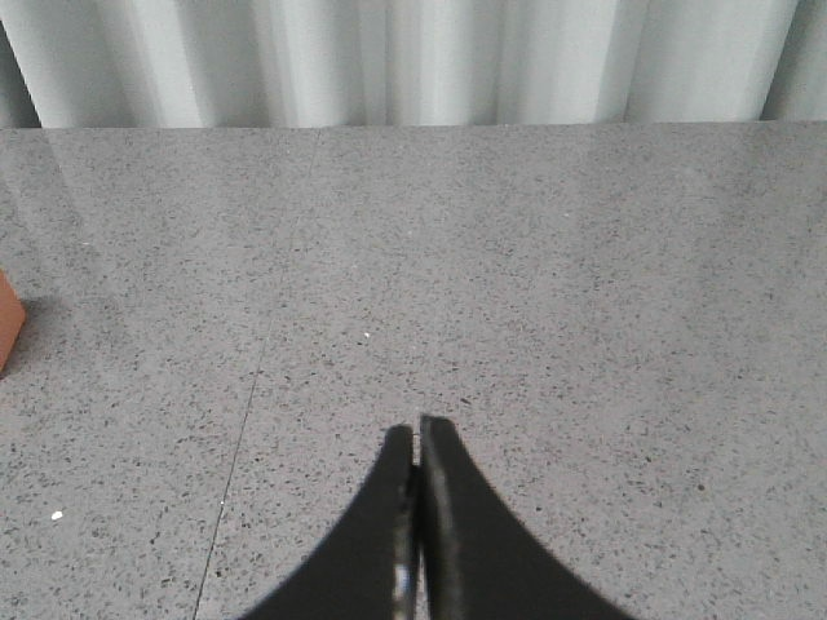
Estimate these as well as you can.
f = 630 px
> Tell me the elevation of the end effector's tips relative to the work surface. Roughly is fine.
18 cm.
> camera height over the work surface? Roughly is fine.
28 cm.
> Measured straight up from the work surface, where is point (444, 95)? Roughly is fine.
3 cm.
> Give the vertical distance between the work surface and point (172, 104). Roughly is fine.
2 cm.
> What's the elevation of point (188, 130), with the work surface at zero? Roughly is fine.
0 cm.
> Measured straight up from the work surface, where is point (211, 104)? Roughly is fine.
2 cm.
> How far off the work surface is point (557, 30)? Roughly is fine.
8 cm.
